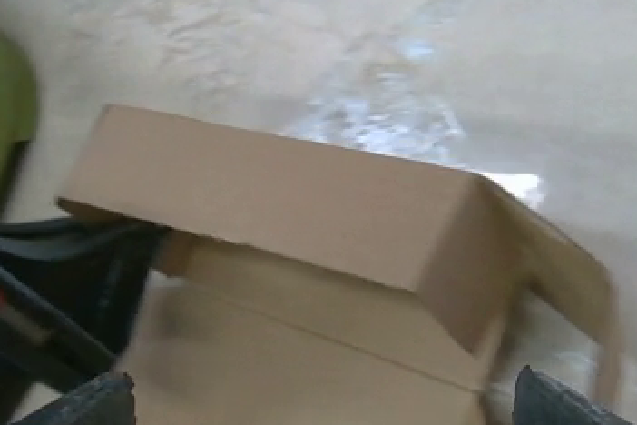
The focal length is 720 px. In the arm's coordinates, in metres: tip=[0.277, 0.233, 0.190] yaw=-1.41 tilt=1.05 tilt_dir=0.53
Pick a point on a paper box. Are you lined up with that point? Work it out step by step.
Paper box: at (276, 198)
Going straight down, the gripper lands at: (551, 367)
Gap right in the picture ≈ -0.068 m
Gap up in the picture ≈ 0.061 m
Picture right, in the arm's axes = (cos(yaw), sin(yaw)) = (cos(-1.41), sin(-1.41)) = (0.160, -0.987)
Picture up, in the arm's axes = (-sin(yaw), cos(yaw)) = (0.987, 0.160)
Move = gap right * picture right + gap up * picture up = -0.068 * (0.160, -0.987) + 0.061 * (0.987, 0.160) = (0.049, 0.077) m
Goal = tip + move = (0.277, 0.233) + (0.049, 0.077) = (0.326, 0.310) m
Distance to move = sqrt(0.049^2 + 0.077^2) = 0.091 m
Lined up (within 0.02 m)? 0.091 >= 0.02, so no
